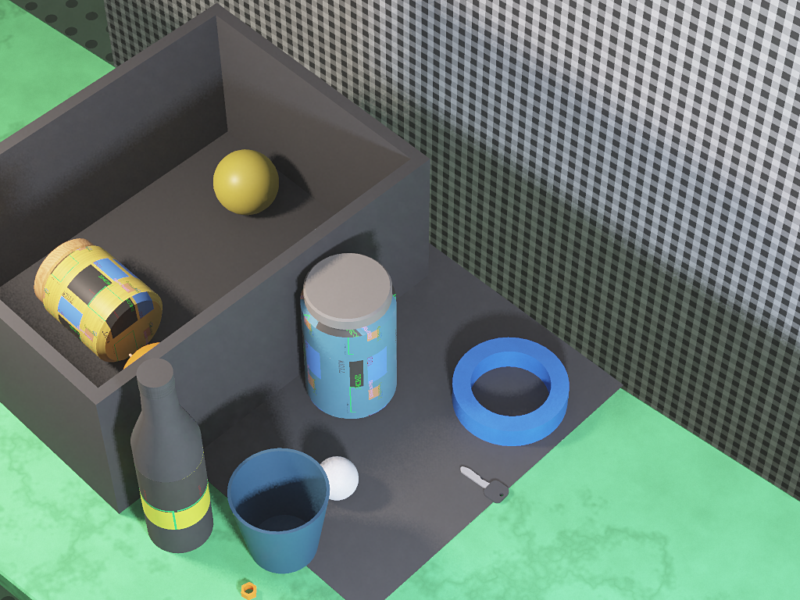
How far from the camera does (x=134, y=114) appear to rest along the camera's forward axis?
6.360 ft

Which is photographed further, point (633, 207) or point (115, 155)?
point (633, 207)

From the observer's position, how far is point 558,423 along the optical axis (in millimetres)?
1834

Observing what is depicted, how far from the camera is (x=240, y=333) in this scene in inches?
68.90

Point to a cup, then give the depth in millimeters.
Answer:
[280, 505], 1762 millimeters

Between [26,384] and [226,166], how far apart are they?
1.087 feet

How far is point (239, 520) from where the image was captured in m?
1.669

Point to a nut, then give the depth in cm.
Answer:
(248,587), 172.5 cm

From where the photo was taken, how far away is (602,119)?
7.075ft

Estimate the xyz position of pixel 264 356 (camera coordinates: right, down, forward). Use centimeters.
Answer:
(-12.5, 5.2, 180.5)

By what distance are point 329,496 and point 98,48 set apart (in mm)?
1534

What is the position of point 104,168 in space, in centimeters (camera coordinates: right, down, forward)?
(-29.6, -13.2, 195.3)

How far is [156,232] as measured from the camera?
1984mm

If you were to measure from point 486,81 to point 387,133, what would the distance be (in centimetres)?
44.2

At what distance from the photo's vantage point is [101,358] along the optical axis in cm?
185.1

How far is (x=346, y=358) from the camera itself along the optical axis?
176.2 cm

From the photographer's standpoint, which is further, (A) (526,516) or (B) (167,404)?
(A) (526,516)

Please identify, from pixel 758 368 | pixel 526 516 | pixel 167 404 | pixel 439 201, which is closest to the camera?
pixel 167 404

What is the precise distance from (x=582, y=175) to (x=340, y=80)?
0.381 m
